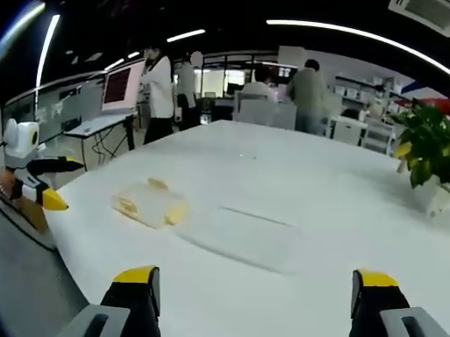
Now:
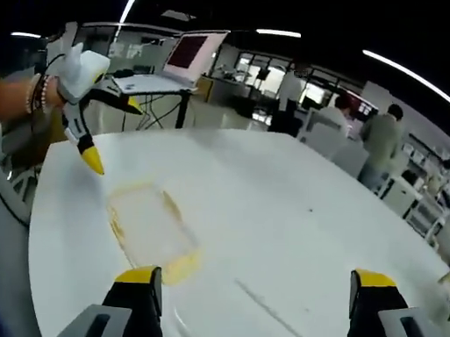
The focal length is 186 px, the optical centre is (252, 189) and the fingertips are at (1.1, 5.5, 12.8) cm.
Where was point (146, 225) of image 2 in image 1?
[146, 202]
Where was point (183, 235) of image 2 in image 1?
[173, 198]
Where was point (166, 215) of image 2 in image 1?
[157, 192]
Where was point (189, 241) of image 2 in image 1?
[179, 199]
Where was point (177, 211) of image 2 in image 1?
[164, 186]
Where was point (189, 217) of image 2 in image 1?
[173, 187]
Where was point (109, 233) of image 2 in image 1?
[121, 217]
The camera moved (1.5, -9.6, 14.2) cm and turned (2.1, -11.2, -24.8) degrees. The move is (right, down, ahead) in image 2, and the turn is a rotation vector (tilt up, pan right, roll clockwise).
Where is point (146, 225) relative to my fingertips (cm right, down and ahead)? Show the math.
Same point in image 1: (146, 202)
Lens distortion: too large to triangulate
Depth ≈ 25.2 cm
Right of the camera ≈ -16.5 cm
Down from the camera ≈ 5.7 cm
From the fingertips = (right, down, depth) - fingertips = (-16.5, 5.7, 25.2) - (1.1, 5.5, 12.8) = (-17.6, 0.2, 12.4) cm
Between the fingers? no
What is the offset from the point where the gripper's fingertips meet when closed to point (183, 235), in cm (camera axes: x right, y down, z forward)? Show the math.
Same point in image 1: (173, 198)
Lens distortion: too large to triangulate
Depth ≈ 26.9 cm
Right of the camera ≈ -10.6 cm
Down from the camera ≈ 7.1 cm
From the fingertips = (right, down, depth) - fingertips = (-10.6, 7.1, 26.9) - (1.1, 5.5, 12.8) = (-11.7, 1.6, 14.1) cm
Between the fingers? no
